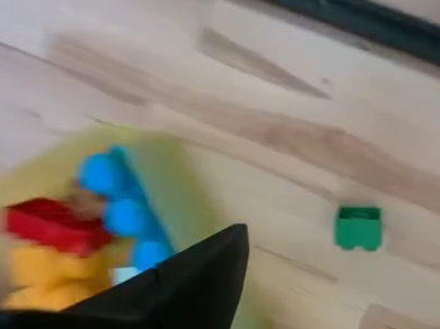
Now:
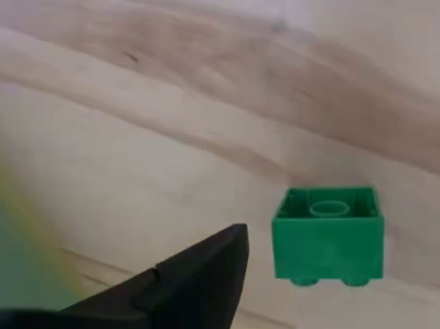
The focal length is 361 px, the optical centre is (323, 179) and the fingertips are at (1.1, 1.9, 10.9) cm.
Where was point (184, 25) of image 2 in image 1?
[296, 129]
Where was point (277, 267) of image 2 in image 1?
[335, 239]
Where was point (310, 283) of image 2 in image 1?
[350, 248]
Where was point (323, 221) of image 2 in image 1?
[355, 220]
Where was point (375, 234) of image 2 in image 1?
[377, 227]
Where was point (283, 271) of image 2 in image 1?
[338, 241]
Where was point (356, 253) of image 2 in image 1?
[369, 235]
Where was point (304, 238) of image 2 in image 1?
[347, 227]
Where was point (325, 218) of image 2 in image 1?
[356, 219]
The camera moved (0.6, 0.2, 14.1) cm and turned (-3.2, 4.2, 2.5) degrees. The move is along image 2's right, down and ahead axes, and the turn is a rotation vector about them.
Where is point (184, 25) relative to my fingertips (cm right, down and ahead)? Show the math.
In image 1: (296, 129)
Lens distortion: small
Without the rotation = (296, 129) rotated by (3.2, -4.2, -2.5) degrees = (266, 110)
Parallax in y = 110 - 25 = 85 px
Pixels from centre = 110 - 179 = -69 px
Depth = (focal length · move down - pixels from centre · move ahead) / parallax = (361 · 0.2 - (-69) · 14.1) / 85 = (72.2 - (-972.9)) / 85 = 1045.1 / 85 = 12.3 cm
Right of the camera = (x - centre x) · depth / focal length = (184 - 323) · 12.3 / 361 = -4.7 cm
Down from the camera = (y - centre y) · depth / focal length = (25 - 179) · 12.3 / 361 = -5.2 cm
Offset = (right, down, depth) - fingertips = (-4.7, -5.2, 12.3) - (1.1, 1.9, 10.9) = (-5.8, -7.1, 1.4) cm
Would the fingertips close on that exact spot? no
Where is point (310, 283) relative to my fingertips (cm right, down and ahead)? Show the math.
In image 1: (350, 248)
Lens distortion: small
Without the rotation = (350, 248) rotated by (3.2, -4.2, -2.5) degrees = (326, 226)
Parallax in y = 226 - 283 = -57 px
Pixels from centre = 226 - 179 = 47 px
Depth = (focal length · move down - pixels from centre · move ahead) / parallax = (361 · 0.2 - 47 · 14.1) / (-57) = (72.2 - 662.7) / (-57) = -590.5 / (-57) = 10.4 cm
Right of the camera = (x - centre x) · depth / focal length = (310 - 323) · 10.4 / 361 = -0.4 cm
Down from the camera = (y - centre y) · depth / focal length = (283 - 179) · 10.4 / 361 = 3.0 cm
Offset = (right, down, depth) - fingertips = (-0.4, 3.0, 10.4) - (1.1, 1.9, 10.9) = (-1.5, 1.1, -0.5) cm
Would the fingertips close on that exact spot? yes
